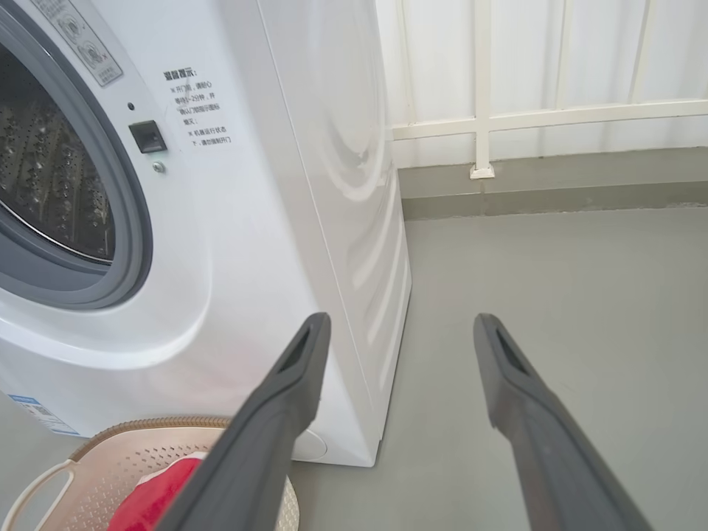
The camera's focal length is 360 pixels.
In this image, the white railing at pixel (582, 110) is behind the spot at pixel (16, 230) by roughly 15.8 inches.
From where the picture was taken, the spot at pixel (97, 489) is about 19.0 inches away.
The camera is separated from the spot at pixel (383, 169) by 21.9 inches.
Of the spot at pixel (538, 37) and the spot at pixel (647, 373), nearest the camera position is the spot at pixel (647, 373).
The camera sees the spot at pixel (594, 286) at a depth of 26.7 inches.
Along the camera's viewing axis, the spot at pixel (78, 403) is 21.9 inches out.
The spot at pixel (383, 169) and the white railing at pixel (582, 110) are 27.4 inches apart.
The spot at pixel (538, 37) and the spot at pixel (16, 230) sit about 44.0 inches from each other.
